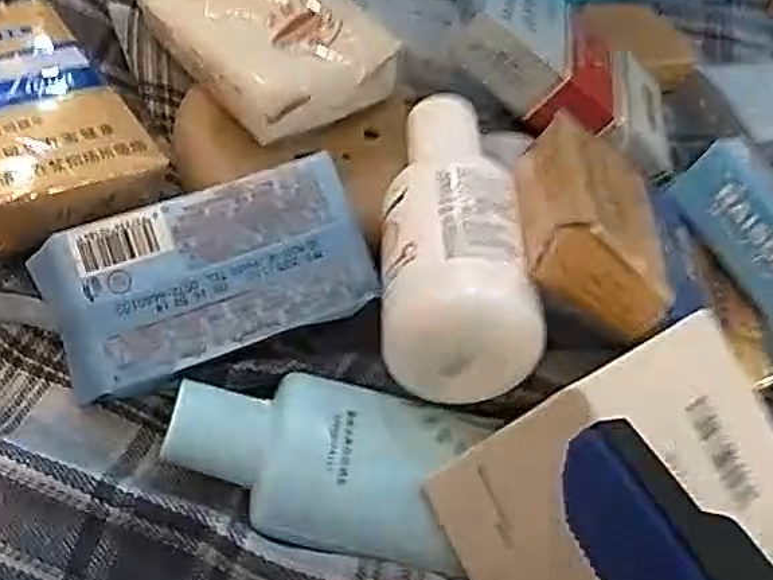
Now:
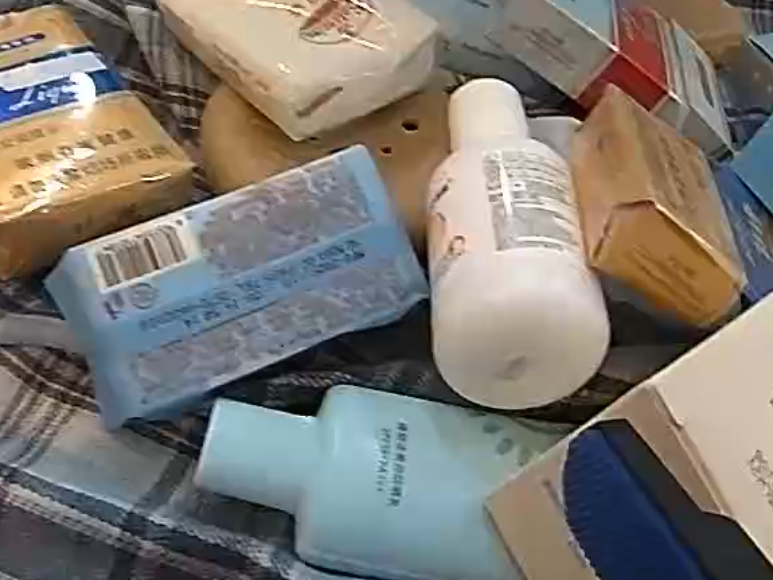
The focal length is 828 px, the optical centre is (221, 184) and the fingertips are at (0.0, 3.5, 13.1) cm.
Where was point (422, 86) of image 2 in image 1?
[384, 99]
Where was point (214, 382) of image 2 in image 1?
[181, 365]
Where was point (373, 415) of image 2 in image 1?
[324, 401]
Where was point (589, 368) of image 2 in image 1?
[524, 369]
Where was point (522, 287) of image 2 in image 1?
[467, 293]
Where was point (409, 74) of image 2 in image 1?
[372, 88]
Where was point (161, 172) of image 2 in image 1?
[139, 167]
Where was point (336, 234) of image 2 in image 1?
[298, 234]
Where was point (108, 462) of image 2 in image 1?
[78, 433]
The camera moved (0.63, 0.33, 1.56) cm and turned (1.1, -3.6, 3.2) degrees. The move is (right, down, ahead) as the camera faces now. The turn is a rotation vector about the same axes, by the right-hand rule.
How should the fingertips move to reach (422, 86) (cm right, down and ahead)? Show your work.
Match in image 1: (384, 99)
Lens distortion: small
With the camera's turn undone = (384, 99) rotated by (-1.1, 3.6, -3.2) degrees = (434, 103)
Parallax in y = 103 − 86 = 17 px
Pixels from centre = 103 − 184 = -81 px
Depth = (focal length × move down − pixels from centre × move ahead) ÷ parallax = (828 × 0.33 − (-81) × 1.56) ÷ 17 = (273.24 − (-126.36)) ÷ 17 = 399.6 ÷ 17 = 23.5 cm
Right of the camera ≈ 5.9 cm
Down from the camera ≈ -2.9 cm
Offset = (right, down, depth) − fingertips = (5.9, -2.9, 23.5) − (0.0, 3.5, 13.1) = (5.9, -6.4, 10.4) cm
If I closed now, would that point be between the fingertips? no
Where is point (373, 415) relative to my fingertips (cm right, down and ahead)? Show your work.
Match in image 1: (324, 401)
Lens distortion: too large to triangulate
Estimated depth ≈ 17.0 cm
Right of the camera ≈ 3.2 cm
Down from the camera ≈ 4.9 cm
Offset = (right, down, depth) − fingertips = (3.2, 4.9, 17.0) − (0.0, 3.5, 13.1) = (3.2, 1.4, 3.9) cm
If I closed now, would that point be between the fingertips? no
